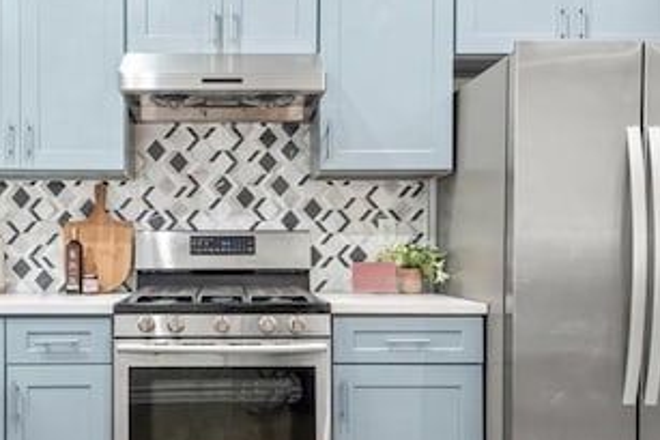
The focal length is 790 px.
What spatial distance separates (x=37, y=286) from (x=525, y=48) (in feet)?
7.17

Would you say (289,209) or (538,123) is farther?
(289,209)

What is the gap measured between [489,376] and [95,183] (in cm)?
181

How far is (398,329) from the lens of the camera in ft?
9.55

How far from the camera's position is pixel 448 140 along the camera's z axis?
10.6 ft

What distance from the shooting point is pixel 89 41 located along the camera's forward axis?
9.98 ft

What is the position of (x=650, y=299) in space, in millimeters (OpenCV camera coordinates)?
(1016, 259, 2694)

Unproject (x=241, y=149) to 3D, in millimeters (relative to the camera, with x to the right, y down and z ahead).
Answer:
(-396, -313, 3470)

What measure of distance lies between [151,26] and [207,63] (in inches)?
12.6

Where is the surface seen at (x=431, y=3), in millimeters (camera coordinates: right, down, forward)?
(388, -862, 3237)

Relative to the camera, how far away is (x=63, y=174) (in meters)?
3.12

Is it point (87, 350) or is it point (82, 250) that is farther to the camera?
point (82, 250)

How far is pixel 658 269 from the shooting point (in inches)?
105

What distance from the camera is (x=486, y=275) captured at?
2957 mm

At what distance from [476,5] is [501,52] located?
21cm

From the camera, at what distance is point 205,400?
2.73 m

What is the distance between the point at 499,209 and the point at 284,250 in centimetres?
98

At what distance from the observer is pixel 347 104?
3.20 meters

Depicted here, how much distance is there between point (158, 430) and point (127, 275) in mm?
840

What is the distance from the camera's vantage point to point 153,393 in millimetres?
2720

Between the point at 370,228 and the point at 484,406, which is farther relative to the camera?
the point at 370,228
